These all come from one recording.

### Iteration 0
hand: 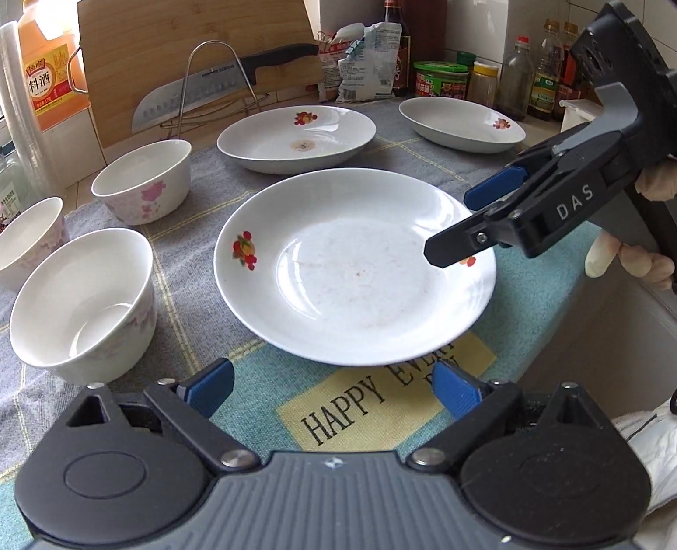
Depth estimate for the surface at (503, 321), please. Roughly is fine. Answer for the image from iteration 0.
19 cm


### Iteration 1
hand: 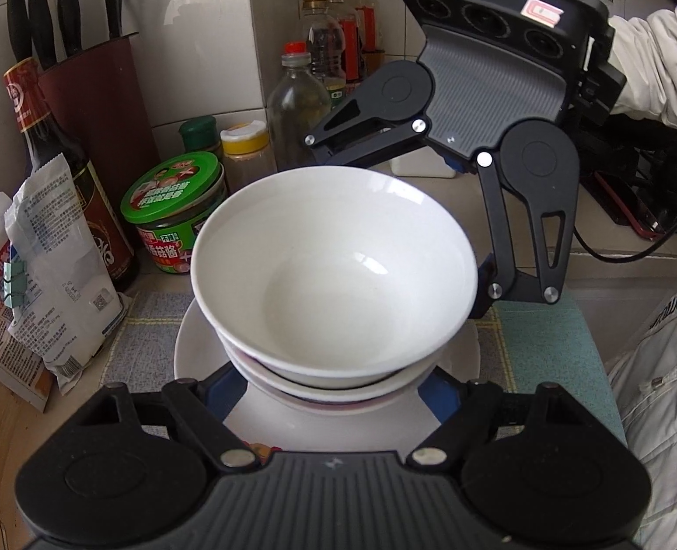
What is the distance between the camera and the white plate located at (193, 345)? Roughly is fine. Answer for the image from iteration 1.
18 cm

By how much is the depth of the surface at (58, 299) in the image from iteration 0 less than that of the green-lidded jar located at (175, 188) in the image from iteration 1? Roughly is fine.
9 cm

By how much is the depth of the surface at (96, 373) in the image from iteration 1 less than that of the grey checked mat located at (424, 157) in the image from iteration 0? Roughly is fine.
15 cm

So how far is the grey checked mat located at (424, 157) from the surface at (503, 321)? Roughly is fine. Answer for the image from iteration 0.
23 cm

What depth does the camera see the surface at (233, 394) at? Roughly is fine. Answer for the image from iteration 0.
16 cm

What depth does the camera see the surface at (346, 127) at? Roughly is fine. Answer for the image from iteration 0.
37 cm

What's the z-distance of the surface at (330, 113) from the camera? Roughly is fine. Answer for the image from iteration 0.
39 cm

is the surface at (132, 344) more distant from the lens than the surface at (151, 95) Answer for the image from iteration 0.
no

